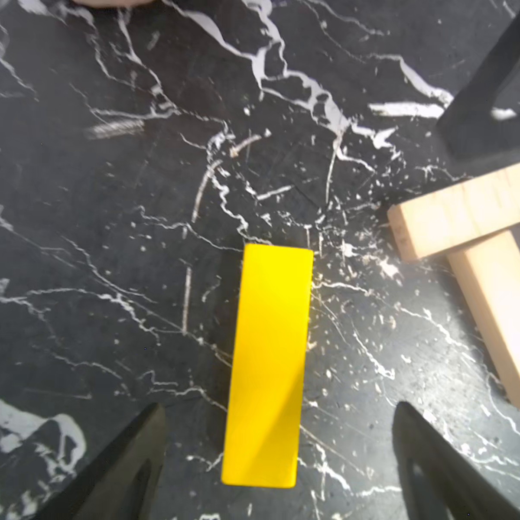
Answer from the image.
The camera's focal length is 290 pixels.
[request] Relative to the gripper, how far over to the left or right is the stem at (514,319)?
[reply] I'd say 10.4 centimeters to the right.
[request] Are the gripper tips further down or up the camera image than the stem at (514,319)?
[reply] In the camera image, the gripper tips appear further down.
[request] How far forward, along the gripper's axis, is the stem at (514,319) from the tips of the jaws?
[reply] It's 4.1 centimeters.
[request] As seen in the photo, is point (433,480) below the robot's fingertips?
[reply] Yes.
